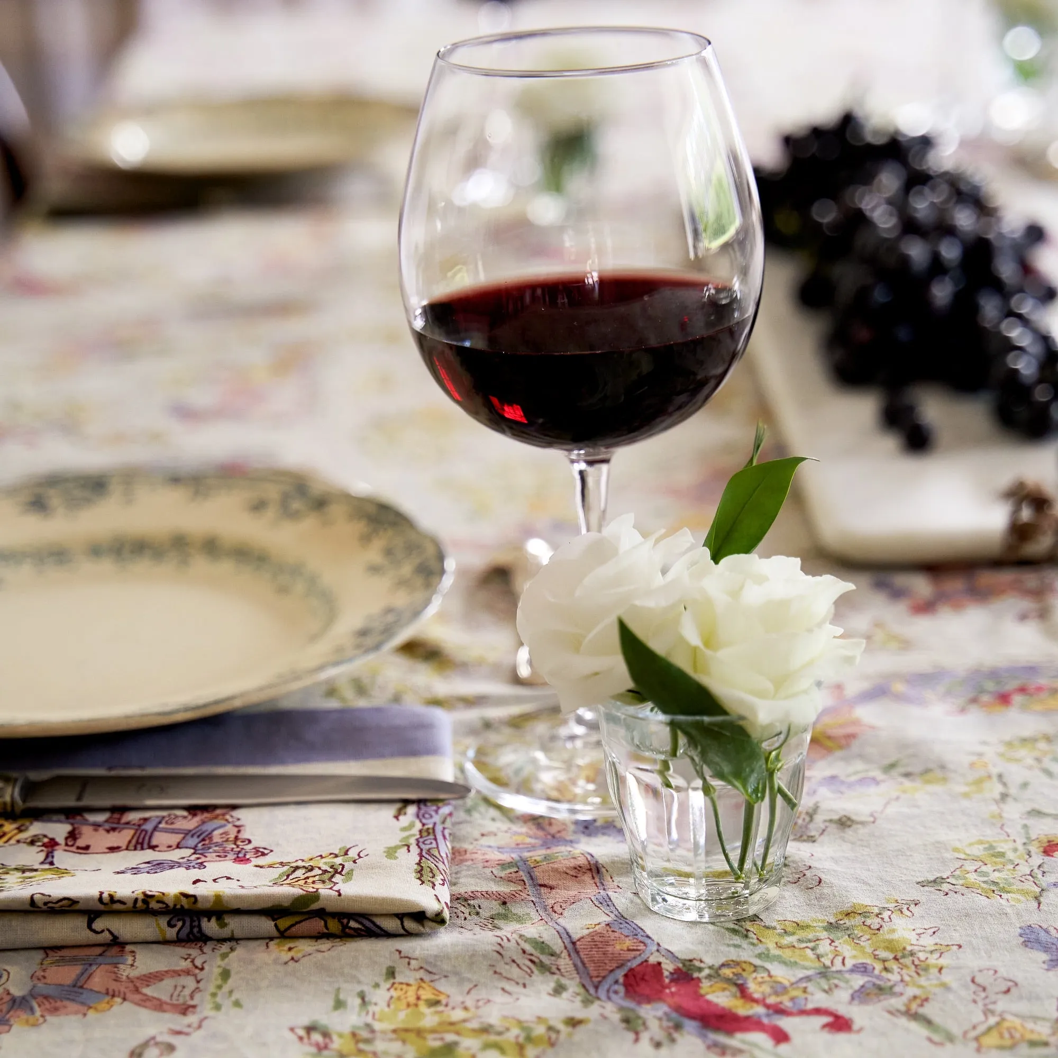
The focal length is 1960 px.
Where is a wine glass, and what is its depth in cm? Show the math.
Pixel: (574, 281)
Opposite edges: (548, 810), (590, 27)
Apparent size = √((590 - 548)² + (810 - 27)²) = 784 px
Actual size ≈ 23.9 cm
Depth = focal length · actual size / apparent size = 1960 · 23.9 / 784 = 59.8 cm
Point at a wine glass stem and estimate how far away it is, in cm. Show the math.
Pixel: (590, 522)
Opposite edges: (575, 742), (592, 453)
Apparent size = √((592 - 575)² + (742 - 453)²) = 289 px
Actual size ≈ 9.2 cm
Depth = focal length · actual size / apparent size = 1960 · 9.2 / 289 = 62.4 cm
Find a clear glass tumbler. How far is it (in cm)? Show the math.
Pixel: (697, 818)
Opposite edges: (604, 705), (771, 902)
Apparent size = √((771 - 604)² + (902 - 705)²) = 258 px
Actual size ≈ 6.8 cm
Depth = focal length · actual size / apparent size = 1960 · 6.8 / 258 = 51.7 cm
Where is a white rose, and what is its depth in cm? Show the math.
Pixel: (595, 607)
Opposite edges: (545, 677), (684, 529)
Apparent size = √((684 - 545)² + (677 - 529)²) = 203 px
Actual size ≈ 5.1 cm
Depth = focal length · actual size / apparent size = 1960 · 5.1 / 203 = 49.2 cm
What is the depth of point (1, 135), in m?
1.503
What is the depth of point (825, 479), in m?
0.763
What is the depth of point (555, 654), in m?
0.491
